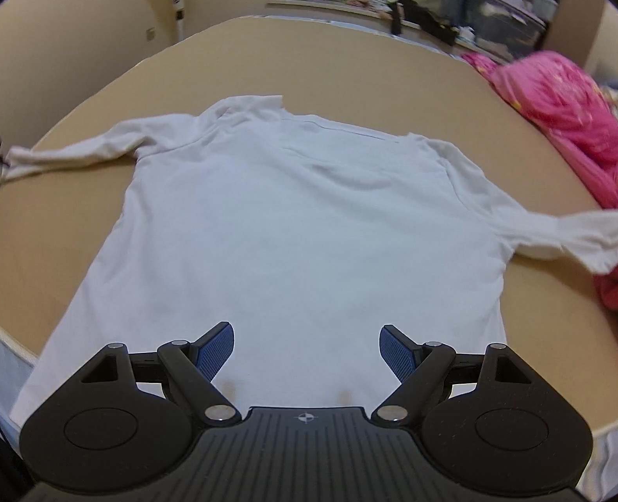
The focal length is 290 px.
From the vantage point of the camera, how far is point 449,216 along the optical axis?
345mm

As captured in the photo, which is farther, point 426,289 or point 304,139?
point 304,139

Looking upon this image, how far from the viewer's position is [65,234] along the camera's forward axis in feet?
0.91

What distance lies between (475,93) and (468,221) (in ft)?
2.52

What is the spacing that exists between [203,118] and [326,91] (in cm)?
28.7

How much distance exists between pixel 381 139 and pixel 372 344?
0.33 metres

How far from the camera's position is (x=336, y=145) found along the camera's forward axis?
0.41m

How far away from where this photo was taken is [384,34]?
1.14 meters

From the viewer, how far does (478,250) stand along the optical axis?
32.3 cm

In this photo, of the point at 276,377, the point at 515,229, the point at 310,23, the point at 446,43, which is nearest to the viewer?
the point at 276,377

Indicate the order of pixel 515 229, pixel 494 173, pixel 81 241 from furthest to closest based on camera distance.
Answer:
1. pixel 494 173
2. pixel 515 229
3. pixel 81 241

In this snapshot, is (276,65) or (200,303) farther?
(276,65)

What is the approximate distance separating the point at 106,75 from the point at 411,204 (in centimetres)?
194.5

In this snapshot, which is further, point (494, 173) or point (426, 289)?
point (494, 173)

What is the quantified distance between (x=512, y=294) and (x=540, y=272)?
0.10 m

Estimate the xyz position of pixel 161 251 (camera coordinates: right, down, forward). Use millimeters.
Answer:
(-150, 0, 272)

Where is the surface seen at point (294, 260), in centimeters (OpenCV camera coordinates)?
(-1.4, 0.9, 28.6)

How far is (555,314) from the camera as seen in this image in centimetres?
30.1

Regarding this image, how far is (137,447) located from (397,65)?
102.6 cm

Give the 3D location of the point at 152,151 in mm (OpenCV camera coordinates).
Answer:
(-215, -139, 346)

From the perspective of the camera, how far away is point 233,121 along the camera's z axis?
0.41m

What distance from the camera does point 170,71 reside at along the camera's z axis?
59.0 centimetres

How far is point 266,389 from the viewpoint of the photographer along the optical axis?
0.718 ft
